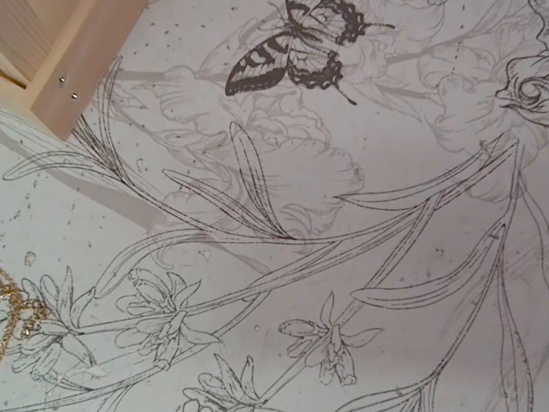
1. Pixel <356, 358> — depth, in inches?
Close to 8.7 in.
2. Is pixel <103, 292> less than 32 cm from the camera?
yes
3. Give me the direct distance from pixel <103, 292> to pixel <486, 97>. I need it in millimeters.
It's about 212 mm.
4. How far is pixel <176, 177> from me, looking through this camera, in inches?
Roughly 9.4 in.
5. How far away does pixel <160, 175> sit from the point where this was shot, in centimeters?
About 24.0 cm from the camera.
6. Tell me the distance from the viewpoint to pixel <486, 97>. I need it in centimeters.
Roughly 25.5 cm from the viewpoint.
